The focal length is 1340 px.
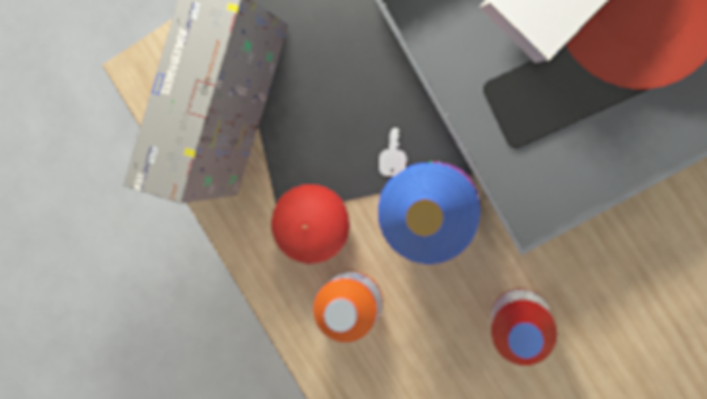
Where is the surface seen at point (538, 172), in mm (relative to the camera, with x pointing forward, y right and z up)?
(1393, 188, 28)

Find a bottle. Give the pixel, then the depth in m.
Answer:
[522,327], 1.226 m

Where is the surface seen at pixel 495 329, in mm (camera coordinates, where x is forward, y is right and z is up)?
(1275, 132, -121)

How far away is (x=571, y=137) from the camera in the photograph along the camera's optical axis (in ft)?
4.555

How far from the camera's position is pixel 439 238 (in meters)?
1.133

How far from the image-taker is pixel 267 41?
4.354ft

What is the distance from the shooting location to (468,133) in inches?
55.04

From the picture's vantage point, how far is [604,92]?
1.376 meters

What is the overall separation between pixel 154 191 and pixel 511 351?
0.363 metres

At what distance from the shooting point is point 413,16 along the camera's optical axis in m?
1.400

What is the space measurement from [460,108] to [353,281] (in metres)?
0.219

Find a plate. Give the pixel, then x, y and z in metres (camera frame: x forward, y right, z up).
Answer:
[655,12], at (1.339, 0.295, 0.184)

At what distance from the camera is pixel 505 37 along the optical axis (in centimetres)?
139.2

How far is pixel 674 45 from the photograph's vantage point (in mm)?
1337
